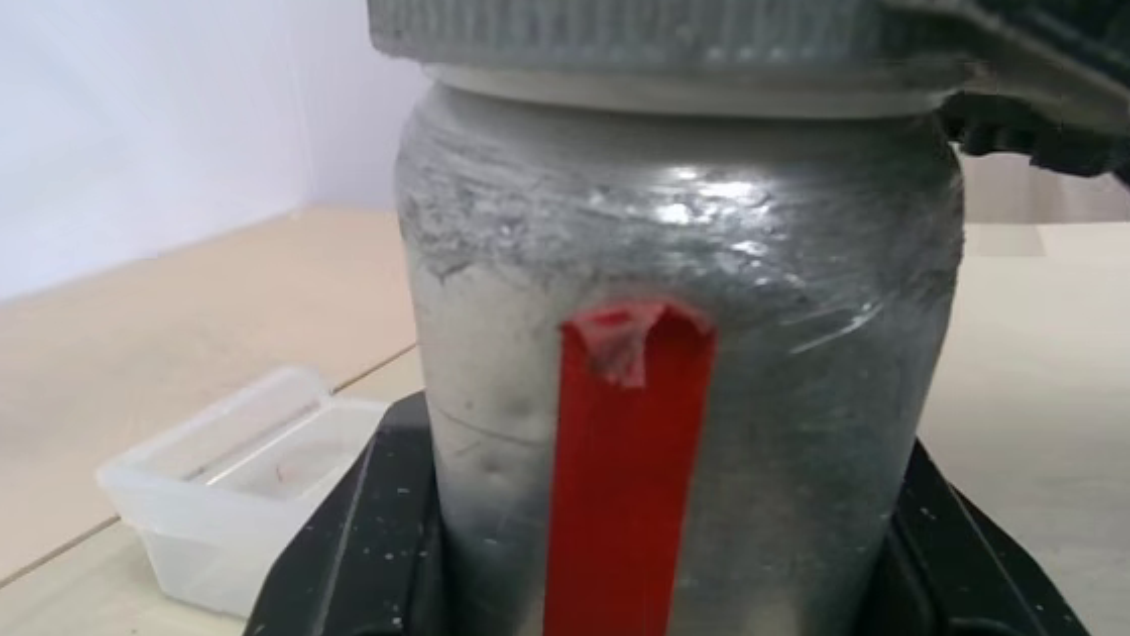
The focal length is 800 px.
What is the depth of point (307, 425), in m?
0.318
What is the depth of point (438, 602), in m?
0.067
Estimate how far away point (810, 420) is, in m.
0.056
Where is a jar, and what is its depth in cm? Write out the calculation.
Location: (676, 475)
Edge pixels: (425, 379), (944, 325)
Span in pixels = √((944 − 425)² + (379 − 325)²) = 522 px
Real span ≈ 4.0 cm
Depth = focal length × real span / span in pixels = 800 × 4.0 / 522 = 6.1 cm
